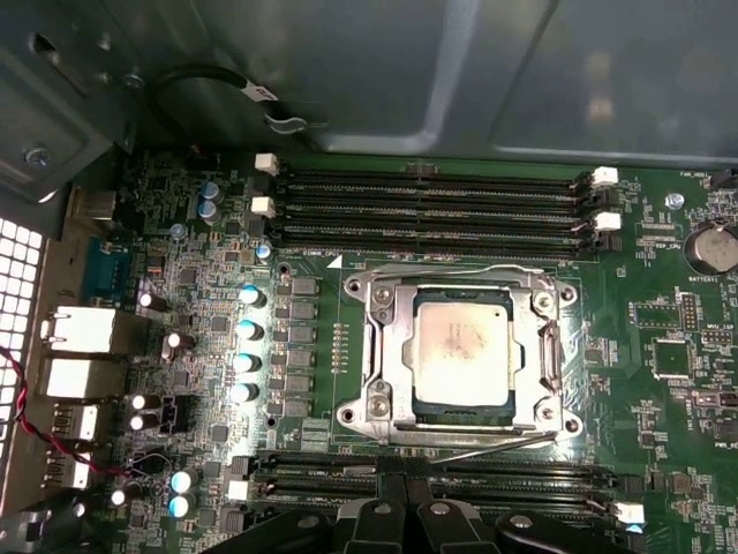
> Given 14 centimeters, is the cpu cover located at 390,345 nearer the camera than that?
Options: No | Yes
No
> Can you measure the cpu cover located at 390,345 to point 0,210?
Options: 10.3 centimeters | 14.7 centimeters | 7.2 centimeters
14.7 centimeters
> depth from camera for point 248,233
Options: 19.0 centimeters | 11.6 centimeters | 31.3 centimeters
19.0 centimeters
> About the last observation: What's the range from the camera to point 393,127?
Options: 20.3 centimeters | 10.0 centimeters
20.3 centimeters
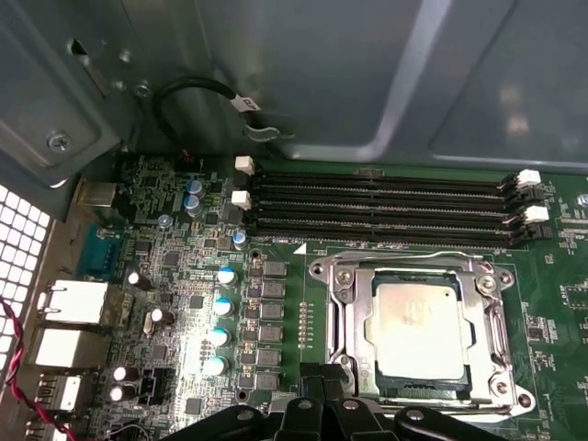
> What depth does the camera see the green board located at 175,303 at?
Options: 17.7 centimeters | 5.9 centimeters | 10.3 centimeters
17.7 centimeters
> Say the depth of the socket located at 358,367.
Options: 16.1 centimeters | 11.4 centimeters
16.1 centimeters
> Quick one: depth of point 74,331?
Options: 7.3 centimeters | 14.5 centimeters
14.5 centimeters
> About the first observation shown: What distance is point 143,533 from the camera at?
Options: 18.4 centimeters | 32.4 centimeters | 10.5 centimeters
18.4 centimeters
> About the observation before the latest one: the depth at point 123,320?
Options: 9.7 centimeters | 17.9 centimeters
17.9 centimeters
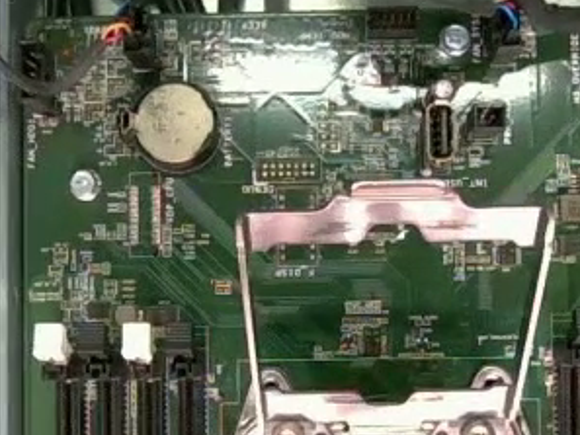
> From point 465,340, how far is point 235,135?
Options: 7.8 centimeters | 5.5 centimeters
7.8 centimeters
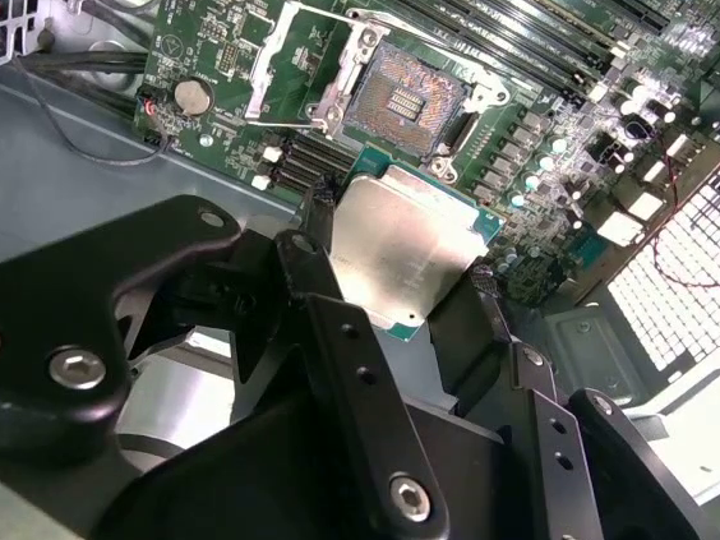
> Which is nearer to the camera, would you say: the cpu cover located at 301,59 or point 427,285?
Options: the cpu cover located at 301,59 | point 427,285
point 427,285
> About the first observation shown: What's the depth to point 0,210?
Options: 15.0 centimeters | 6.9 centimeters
15.0 centimeters
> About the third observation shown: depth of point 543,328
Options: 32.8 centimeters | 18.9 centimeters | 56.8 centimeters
18.9 centimeters
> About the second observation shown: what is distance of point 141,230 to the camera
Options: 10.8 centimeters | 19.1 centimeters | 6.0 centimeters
19.1 centimeters
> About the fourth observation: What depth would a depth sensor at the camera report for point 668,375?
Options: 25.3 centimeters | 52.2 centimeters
25.3 centimeters
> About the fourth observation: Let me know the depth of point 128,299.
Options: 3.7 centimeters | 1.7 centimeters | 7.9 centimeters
7.9 centimeters
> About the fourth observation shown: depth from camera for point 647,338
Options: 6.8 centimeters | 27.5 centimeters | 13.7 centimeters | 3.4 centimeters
27.5 centimeters
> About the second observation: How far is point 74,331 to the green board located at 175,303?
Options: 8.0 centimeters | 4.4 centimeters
4.4 centimeters
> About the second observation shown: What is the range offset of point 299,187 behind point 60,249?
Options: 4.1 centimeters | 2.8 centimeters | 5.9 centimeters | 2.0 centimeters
4.1 centimeters
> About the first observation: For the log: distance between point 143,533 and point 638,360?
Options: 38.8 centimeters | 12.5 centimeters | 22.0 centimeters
22.0 centimeters
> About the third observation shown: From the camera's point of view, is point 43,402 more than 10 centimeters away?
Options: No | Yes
Yes
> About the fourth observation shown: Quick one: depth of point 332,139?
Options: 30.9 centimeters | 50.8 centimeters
30.9 centimeters
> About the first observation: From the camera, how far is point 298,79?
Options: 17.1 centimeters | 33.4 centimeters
17.1 centimeters
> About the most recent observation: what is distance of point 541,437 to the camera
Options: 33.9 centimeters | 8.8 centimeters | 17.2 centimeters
8.8 centimeters
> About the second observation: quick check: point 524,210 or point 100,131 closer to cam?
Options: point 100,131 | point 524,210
point 100,131
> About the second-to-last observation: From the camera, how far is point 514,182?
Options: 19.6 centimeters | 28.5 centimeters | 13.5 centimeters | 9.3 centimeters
19.6 centimeters
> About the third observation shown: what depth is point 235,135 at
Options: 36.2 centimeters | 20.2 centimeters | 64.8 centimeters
20.2 centimeters
